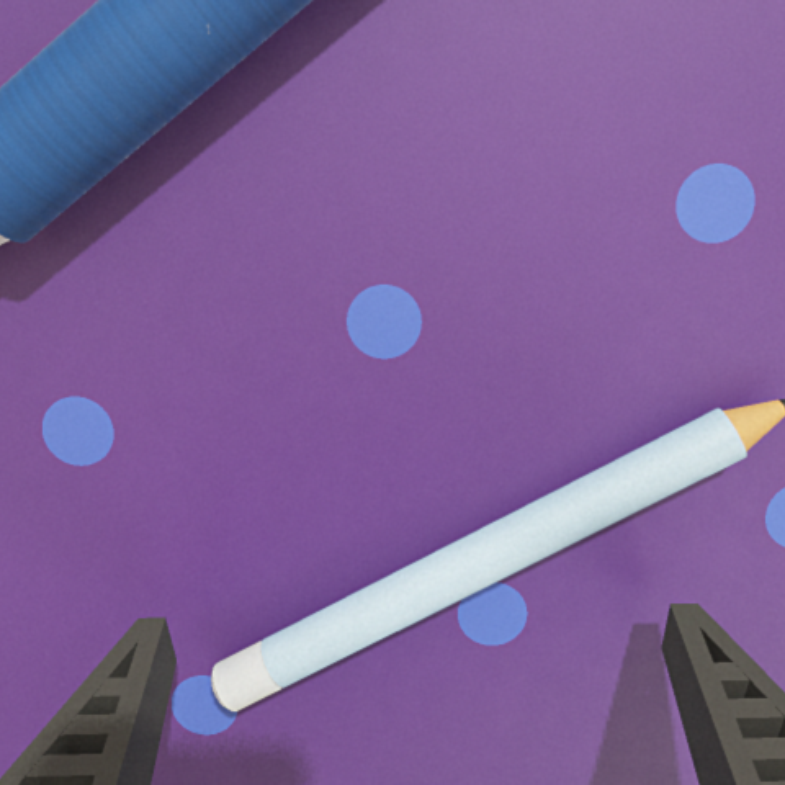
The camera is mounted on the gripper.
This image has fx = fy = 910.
how far is the pen at (496, 551) away from the gripper tips
(A) 2 cm
(B) 3 cm
(C) 5 cm
-> A
